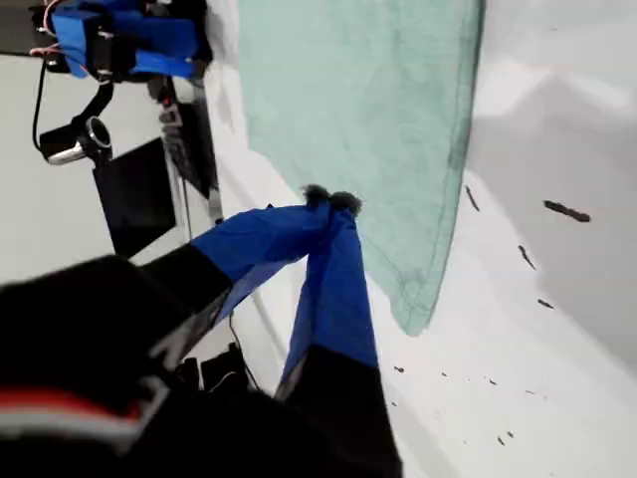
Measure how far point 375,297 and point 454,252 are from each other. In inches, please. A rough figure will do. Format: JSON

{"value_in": 4}

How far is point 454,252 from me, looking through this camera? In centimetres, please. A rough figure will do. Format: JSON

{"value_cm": 21}

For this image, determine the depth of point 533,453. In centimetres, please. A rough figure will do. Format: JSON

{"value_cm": 19}

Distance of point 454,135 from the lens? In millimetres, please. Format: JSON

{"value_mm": 191}

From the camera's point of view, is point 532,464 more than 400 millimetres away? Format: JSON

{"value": false}

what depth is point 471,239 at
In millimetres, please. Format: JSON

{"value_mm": 195}

